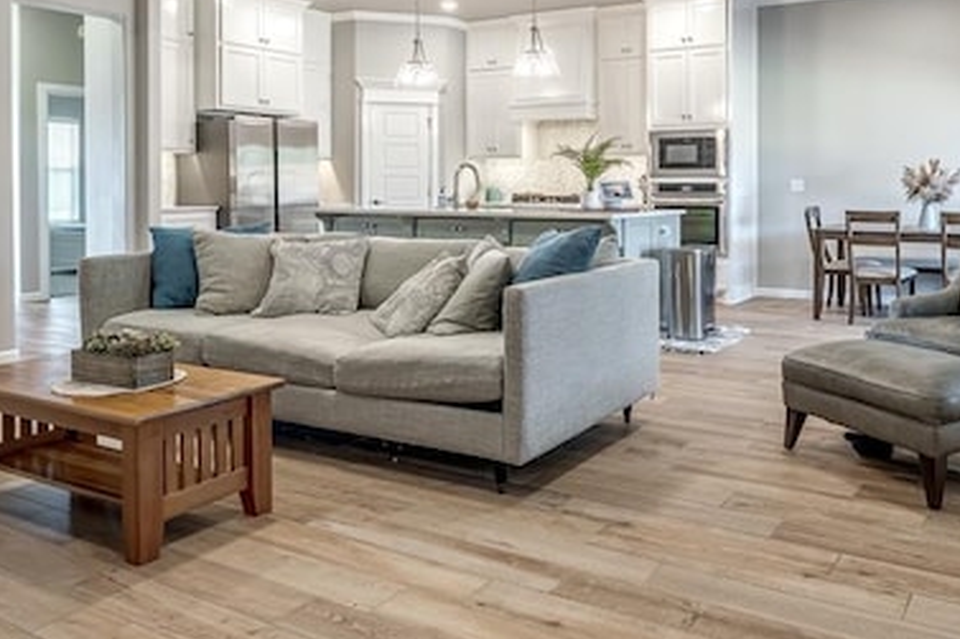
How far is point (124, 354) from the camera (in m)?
2.719
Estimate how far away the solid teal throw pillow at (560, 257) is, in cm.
341.8
